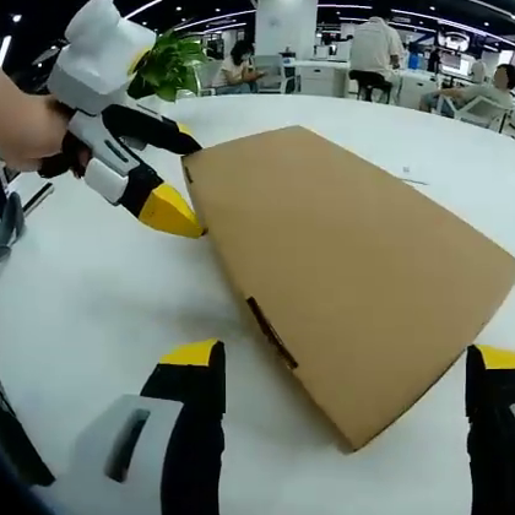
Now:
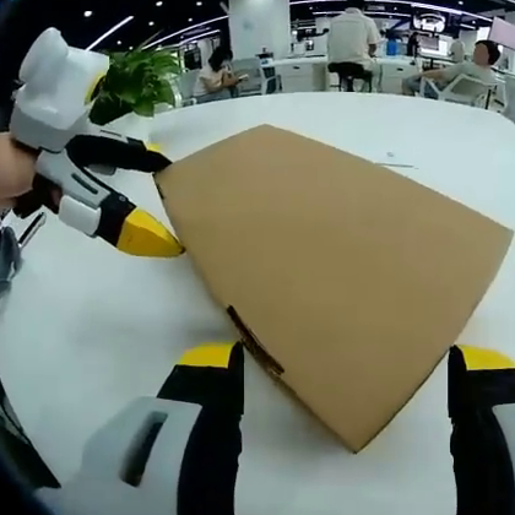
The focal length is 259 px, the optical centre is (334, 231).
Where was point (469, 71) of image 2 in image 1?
[487, 93]
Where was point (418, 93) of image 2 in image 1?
[435, 110]
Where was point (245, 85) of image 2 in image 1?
[265, 81]
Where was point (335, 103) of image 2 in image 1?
[353, 111]
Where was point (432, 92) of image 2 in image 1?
[449, 110]
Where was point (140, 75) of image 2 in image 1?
[166, 59]
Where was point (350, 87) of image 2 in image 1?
[368, 96]
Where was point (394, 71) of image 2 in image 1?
[414, 85]
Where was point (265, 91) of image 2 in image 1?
[284, 90]
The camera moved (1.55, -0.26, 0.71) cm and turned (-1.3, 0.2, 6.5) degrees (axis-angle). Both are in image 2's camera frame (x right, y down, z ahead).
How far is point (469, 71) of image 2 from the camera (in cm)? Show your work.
Same point in image 1: (487, 93)
Lens distortion: too large to triangulate
Depth by eye ≈ 167.1 cm
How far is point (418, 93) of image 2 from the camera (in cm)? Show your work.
Same point in image 1: (435, 110)
Lens distortion: too large to triangulate
Depth by eye ≈ 228.5 cm
